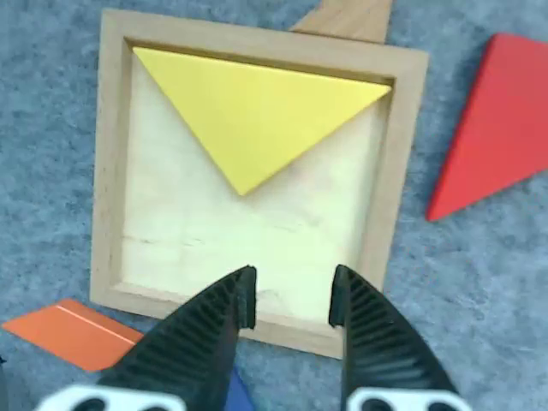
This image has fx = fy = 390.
What's the distance between the spot at column 245, row 237 and the wooden tray seen at column 396, row 171? Answer in a sentence. As the crow flies, the spot at column 245, row 237 to the wooden tray seen at column 396, row 171 is 0.066m.
How far is the yellow triangle seen at column 258, row 112 from me, looking through this camera? Answer in a sentence. From the look of it, the yellow triangle seen at column 258, row 112 is 0.143m from the camera.
Is the red triangle seen at column 501, row 120 in excess of 0.068m from the lens? Yes or no? Yes.
Find the real distance, not the image one, between the spot at column 284, row 56 and the bare wooden triangle seen at column 350, row 17. Answer in a sentence. The vector from the spot at column 284, row 56 to the bare wooden triangle seen at column 350, row 17 has a length of 0.026m.
For this image, determine the depth of the wooden tray seen at column 396, row 171. Answer in a sentence. Looking through the camera, the wooden tray seen at column 396, row 171 is about 0.140m away.
If I'm looking through this camera, how far away is the bare wooden triangle seen at column 350, row 17? Answer in a sentence. The picture puts the bare wooden triangle seen at column 350, row 17 at a depth of 0.134m.
Find the depth of the spot at column 290, row 59. Answer in a sentence. The estimated depth of the spot at column 290, row 59 from the camera is 0.139m.
